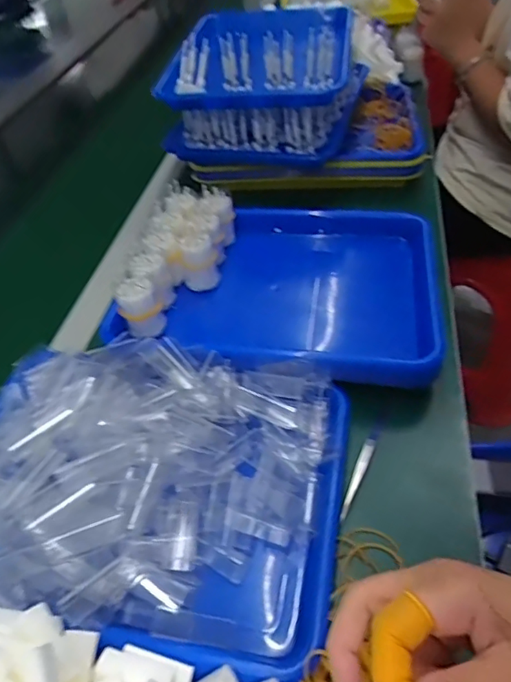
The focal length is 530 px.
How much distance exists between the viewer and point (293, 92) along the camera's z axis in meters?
0.675

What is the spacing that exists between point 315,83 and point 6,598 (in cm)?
63.5

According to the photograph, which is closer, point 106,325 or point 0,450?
point 0,450

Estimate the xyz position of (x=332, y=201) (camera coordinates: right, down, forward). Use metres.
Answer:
(0.121, -0.219, 0.831)

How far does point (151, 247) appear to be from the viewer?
1.852ft

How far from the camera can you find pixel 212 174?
80.1 centimetres

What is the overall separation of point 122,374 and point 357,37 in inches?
38.71

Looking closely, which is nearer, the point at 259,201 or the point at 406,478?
the point at 406,478

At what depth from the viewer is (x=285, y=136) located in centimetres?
73.9

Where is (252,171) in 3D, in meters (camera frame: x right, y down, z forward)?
(-0.005, -0.249, 0.775)

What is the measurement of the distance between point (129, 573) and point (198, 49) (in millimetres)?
627

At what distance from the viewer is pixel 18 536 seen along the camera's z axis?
387 millimetres

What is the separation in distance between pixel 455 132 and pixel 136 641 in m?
1.108

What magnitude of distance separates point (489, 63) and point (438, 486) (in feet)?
2.501

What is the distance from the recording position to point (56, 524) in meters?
0.390

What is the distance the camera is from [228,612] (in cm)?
38.0

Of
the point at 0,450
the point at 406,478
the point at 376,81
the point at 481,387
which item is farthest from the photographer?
the point at 481,387

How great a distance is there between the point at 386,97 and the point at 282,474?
0.770m

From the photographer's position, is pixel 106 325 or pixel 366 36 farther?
pixel 366 36

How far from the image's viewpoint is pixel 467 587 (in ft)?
0.814

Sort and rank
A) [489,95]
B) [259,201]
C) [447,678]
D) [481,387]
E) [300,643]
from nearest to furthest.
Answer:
[447,678]
[300,643]
[259,201]
[489,95]
[481,387]

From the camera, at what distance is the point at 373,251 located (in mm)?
652

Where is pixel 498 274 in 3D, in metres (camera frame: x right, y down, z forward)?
(0.534, -0.147, 1.164)
